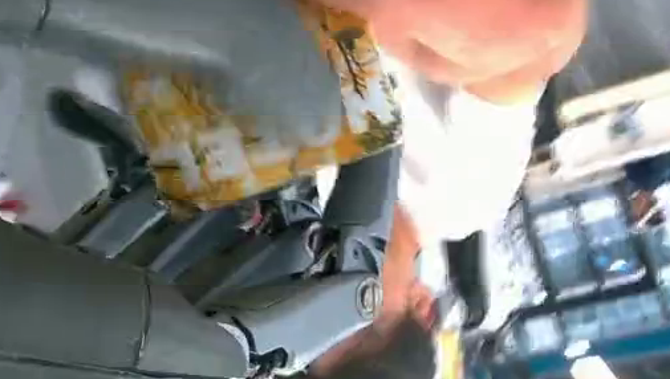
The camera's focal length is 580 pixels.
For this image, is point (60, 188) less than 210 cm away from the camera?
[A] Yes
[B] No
A
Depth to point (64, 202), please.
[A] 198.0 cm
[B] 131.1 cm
B
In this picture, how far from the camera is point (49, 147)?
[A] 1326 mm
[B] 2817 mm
A
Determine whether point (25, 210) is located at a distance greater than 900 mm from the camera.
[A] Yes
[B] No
A
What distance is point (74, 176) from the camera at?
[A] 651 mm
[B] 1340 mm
B
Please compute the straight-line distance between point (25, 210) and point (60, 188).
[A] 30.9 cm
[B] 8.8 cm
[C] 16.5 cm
B
